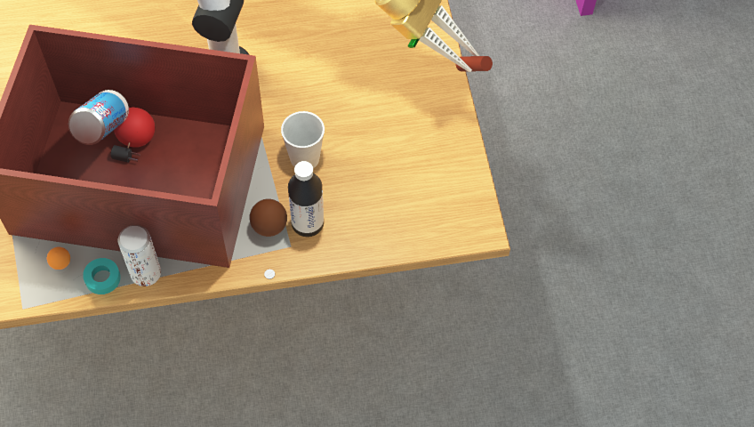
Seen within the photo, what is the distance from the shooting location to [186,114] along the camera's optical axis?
2.204 m

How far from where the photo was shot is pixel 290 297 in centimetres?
274.4

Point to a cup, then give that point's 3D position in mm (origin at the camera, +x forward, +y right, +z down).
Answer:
(303, 135), at (2168, -134, -143)

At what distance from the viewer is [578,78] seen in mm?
3060

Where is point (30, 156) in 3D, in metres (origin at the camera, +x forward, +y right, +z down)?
(2.119, -0.620, -0.103)

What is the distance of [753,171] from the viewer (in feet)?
9.618

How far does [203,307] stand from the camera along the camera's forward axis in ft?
8.953

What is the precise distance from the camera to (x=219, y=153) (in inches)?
86.00

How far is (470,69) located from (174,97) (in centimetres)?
54.5

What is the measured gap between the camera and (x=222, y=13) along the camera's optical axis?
207.4 centimetres

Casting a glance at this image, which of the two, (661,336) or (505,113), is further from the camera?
(505,113)

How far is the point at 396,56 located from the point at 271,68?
243mm

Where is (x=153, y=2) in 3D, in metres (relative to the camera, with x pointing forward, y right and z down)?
(2.357, -0.446, -0.421)

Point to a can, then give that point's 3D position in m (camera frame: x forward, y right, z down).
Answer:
[98, 116], at (2.006, -0.473, -0.164)

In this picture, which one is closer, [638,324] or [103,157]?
[103,157]

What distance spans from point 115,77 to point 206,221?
38.1cm

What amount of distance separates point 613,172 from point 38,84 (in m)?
1.446

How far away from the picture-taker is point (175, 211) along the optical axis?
191.9 centimetres

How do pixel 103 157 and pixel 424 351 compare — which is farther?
pixel 424 351
